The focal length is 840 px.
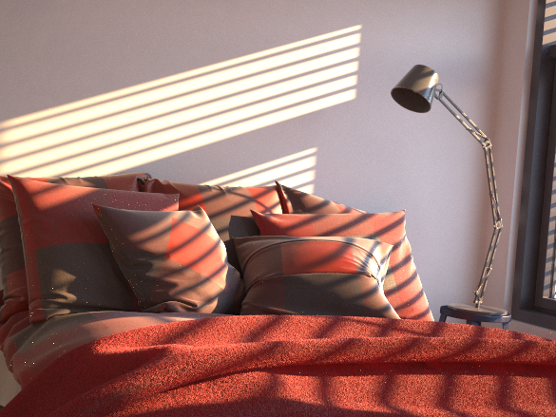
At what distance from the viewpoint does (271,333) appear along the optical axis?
7.67ft

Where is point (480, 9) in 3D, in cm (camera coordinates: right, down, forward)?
(108, -107, 461)

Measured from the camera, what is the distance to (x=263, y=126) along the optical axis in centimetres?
413

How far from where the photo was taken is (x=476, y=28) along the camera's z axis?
4.61 m

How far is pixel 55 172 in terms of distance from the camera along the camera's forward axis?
12.2ft

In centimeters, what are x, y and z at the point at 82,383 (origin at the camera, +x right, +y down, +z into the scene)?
(-49, 44, 207)

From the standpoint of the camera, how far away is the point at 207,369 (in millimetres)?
1901

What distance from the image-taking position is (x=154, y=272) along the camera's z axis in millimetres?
3030

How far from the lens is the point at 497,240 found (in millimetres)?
4257

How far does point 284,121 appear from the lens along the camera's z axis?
164 inches

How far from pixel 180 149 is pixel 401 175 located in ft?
4.01

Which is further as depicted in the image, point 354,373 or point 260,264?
point 260,264

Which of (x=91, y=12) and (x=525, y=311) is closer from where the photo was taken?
(x=91, y=12)

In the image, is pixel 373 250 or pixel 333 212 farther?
pixel 333 212

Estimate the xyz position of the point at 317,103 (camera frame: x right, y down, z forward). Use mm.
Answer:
(198, -528, 4240)

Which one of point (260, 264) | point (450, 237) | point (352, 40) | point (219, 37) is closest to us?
point (260, 264)

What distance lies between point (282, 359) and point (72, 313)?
4.05 feet

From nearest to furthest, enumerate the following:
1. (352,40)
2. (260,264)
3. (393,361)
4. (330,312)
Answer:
(393,361)
(330,312)
(260,264)
(352,40)

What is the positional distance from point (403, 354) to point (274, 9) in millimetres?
2413

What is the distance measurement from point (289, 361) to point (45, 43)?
226 cm

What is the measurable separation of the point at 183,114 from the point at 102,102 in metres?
0.40

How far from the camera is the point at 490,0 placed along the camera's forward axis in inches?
183

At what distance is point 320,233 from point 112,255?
0.95 metres
